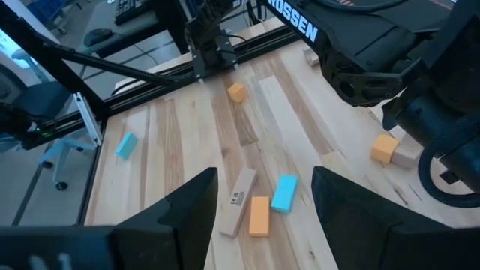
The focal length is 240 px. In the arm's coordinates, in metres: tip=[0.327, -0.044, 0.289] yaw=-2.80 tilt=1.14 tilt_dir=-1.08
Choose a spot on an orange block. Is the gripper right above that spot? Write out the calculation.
Orange block: pixel (385, 145)
Spot straight below the gripper: below the image
Gap right in the image ≈ 0.148 m
Gap up in the image ≈ 0.197 m
Image right, in the arm's axes = (cos(yaw), sin(yaw)) = (cos(-2.80), sin(-2.80)) = (-0.942, -0.335)
Image up, in the arm's axes = (-sin(yaw), cos(yaw)) = (0.335, -0.942)
Move = gap right × image right + gap up × image up = 0.148 × (-0.942, -0.335) + 0.197 × (0.335, -0.942) = (-0.073, -0.235) m
Target = tip + move = (0.327, -0.044) + (-0.073, -0.235) = (0.254, -0.279) m
Distance to move = √((-0.073)² + (-0.235)²) = 0.246 m
Lined up (within 0.02 m)? 0.246 ≥ 0.02, so no
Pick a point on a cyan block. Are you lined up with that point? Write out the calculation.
Cyan block: pixel (282, 202)
Spot straight below the gripper: below the image
Gap right in the image ≈ -0.029 m
Gap up in the image ≈ 0.133 m
Image right, in the arm's axes = (cos(yaw), sin(yaw)) = (cos(-2.80), sin(-2.80)) = (-0.942, -0.335)
Image up, in the arm's axes = (-sin(yaw), cos(yaw)) = (0.335, -0.942)
Move = gap right × image right + gap up × image up = -0.029 × (-0.942, -0.335) + 0.133 × (0.335, -0.942) = (0.072, -0.116) m
Target = tip + move = (0.327, -0.044) + (0.072, -0.116) = (0.399, -0.160) m
Distance to move = √(0.072² + (-0.116)²) = 0.137 m
Lined up (within 0.02 m)? 0.137 ≥ 0.02, so no
